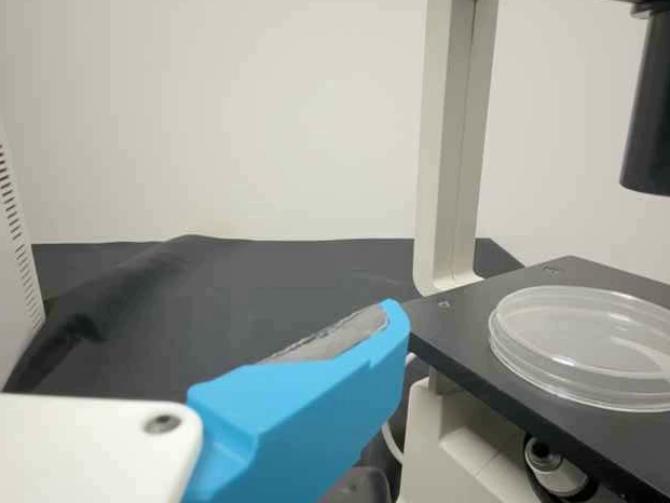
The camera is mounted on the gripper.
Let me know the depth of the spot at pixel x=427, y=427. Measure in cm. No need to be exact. Estimated at 30 centimetres.
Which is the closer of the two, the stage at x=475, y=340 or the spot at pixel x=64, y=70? The stage at x=475, y=340, I think.
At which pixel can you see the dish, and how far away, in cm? x=593, y=344, 23 centimetres
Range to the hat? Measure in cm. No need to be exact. I'd need a view that shows the hat, and this one doesn't.
